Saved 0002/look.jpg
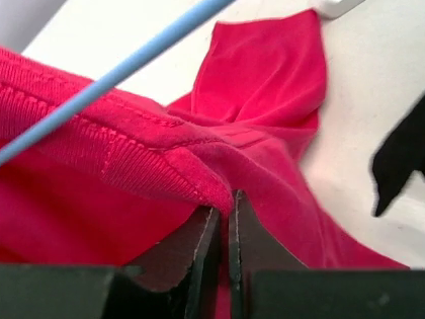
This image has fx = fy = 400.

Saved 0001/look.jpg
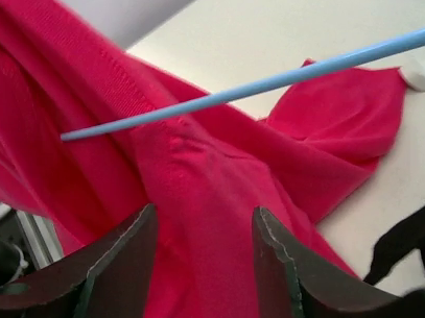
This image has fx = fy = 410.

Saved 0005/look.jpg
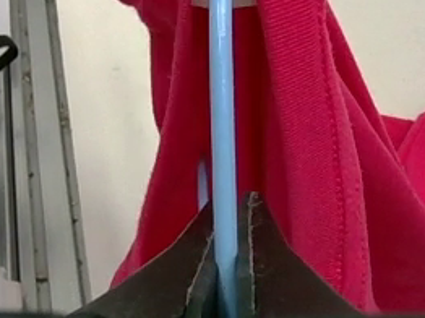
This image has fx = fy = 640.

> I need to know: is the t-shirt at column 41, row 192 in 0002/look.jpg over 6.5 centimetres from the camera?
Yes.
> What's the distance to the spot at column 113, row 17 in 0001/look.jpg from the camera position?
I'd estimate 74.1 centimetres.
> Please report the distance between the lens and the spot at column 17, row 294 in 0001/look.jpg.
About 6.9 centimetres from the camera.
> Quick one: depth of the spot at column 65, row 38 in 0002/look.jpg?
I'd say 63.1 centimetres.
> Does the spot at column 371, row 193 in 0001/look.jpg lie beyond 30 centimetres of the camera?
Yes.
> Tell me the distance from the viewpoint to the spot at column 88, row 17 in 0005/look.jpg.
Depth: 65.4 centimetres.
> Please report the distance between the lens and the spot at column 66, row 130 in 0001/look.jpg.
About 19.1 centimetres.
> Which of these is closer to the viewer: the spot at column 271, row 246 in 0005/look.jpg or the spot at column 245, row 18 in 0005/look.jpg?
The spot at column 271, row 246 in 0005/look.jpg is in front.
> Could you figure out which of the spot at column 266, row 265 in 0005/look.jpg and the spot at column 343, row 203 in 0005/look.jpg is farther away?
The spot at column 343, row 203 in 0005/look.jpg is further.
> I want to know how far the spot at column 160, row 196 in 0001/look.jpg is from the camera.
Around 19.2 centimetres.
